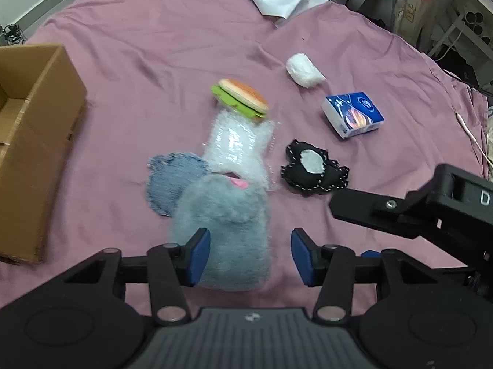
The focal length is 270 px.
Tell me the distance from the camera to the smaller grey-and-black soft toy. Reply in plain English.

The z-distance from the camera to the smaller grey-and-black soft toy is 25.8 cm.

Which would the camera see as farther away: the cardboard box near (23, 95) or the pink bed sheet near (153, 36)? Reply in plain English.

Between the pink bed sheet and the cardboard box near (23, 95), the one that lies farther from the camera is the pink bed sheet.

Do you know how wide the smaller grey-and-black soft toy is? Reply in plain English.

To grasp the smaller grey-and-black soft toy, the gripper must open about 6.2 cm.

